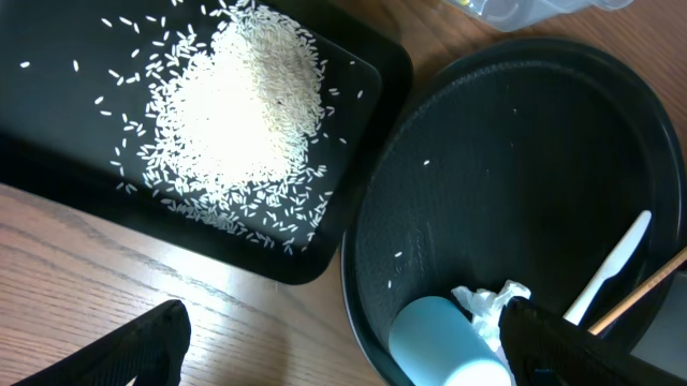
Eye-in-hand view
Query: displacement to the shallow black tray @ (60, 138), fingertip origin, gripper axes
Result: Left: 7.6 inches / up: 0.1 inches / forward: 6.1 inches
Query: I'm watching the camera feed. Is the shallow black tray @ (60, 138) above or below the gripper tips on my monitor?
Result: Above
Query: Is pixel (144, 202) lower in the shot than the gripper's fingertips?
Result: No
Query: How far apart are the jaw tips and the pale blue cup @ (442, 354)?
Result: 7.0 inches
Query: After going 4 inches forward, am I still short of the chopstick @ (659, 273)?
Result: Yes
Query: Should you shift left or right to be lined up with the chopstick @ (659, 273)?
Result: Right
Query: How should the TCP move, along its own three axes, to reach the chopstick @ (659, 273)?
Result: Right: 13.0 inches / down: 6.4 inches / forward: 8.6 inches
